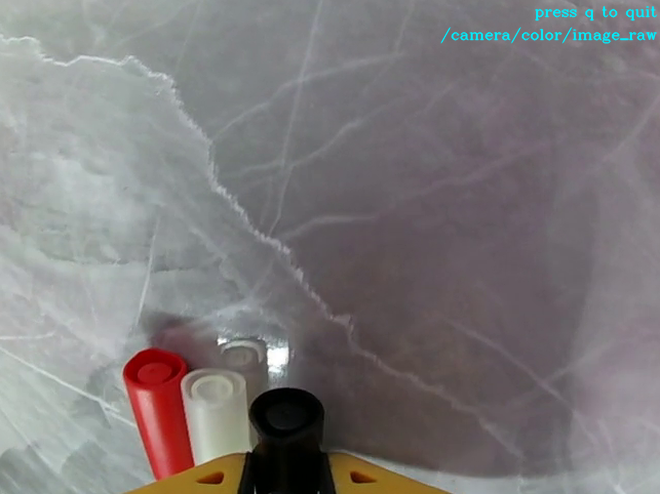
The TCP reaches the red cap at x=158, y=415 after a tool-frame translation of 3cm left, 1cm up and 1cm forward.
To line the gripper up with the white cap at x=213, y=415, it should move 2cm left and 1cm up.
